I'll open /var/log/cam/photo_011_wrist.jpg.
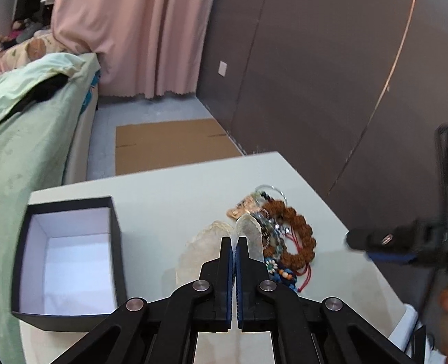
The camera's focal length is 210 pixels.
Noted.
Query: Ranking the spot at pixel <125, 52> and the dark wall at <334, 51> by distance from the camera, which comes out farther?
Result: spot at pixel <125, 52>
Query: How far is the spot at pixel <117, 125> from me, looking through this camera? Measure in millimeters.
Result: 1210
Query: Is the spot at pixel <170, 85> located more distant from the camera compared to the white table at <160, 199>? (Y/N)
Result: Y
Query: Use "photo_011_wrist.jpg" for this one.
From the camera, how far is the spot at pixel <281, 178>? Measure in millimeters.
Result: 342
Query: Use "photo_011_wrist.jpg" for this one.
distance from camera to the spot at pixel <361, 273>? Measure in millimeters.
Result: 221
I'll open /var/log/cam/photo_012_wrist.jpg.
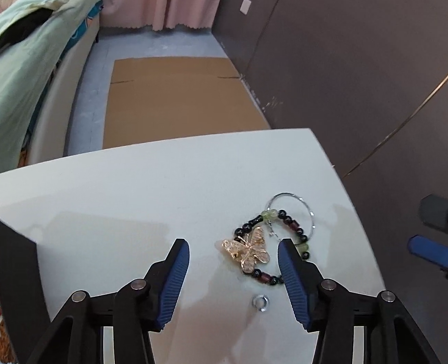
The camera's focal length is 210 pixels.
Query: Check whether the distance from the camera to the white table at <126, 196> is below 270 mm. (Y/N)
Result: Y
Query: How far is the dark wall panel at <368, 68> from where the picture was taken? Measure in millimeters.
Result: 418
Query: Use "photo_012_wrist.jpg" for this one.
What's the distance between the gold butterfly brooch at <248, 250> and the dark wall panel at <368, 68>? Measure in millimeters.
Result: 584
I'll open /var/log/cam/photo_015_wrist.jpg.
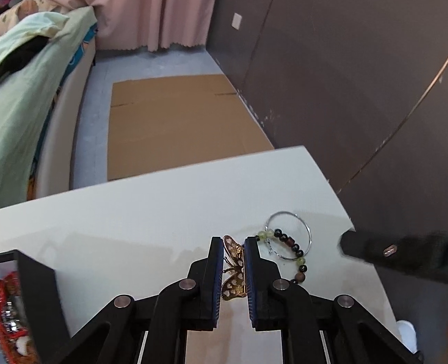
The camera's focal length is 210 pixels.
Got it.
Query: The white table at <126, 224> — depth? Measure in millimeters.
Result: 171
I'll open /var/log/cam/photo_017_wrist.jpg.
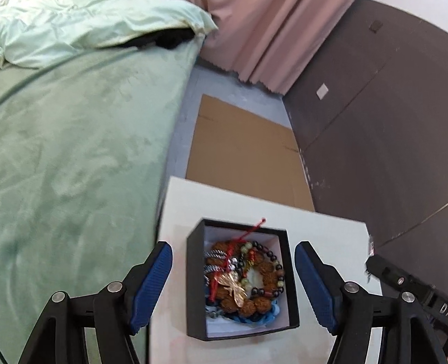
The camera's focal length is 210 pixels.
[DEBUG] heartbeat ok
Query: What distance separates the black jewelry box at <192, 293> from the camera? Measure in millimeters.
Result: 187
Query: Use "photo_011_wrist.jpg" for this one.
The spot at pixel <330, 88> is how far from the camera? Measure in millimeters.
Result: 608
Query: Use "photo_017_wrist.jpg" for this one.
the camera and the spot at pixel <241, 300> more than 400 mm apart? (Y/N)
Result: N
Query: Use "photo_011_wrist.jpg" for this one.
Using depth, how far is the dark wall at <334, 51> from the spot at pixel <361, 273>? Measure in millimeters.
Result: 681
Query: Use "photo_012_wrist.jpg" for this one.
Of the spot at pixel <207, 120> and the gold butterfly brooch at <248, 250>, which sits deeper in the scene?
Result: spot at pixel <207, 120>
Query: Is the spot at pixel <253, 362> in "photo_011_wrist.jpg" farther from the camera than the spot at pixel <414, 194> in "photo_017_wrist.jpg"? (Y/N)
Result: N
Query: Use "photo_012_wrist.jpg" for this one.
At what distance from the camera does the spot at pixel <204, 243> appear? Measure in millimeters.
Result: 155
